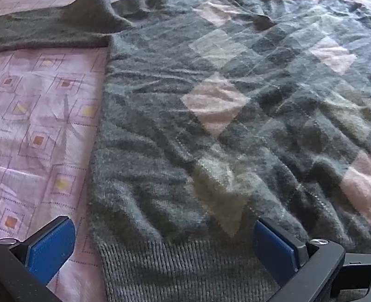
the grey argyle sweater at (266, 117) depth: 313 mm.
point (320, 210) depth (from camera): 249 mm.
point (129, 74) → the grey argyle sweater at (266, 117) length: 146 mm.
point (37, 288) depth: 72 mm.
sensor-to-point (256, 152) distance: 284 mm.
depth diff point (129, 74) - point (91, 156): 67 mm.
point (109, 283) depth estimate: 220 mm.
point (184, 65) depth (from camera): 363 mm.
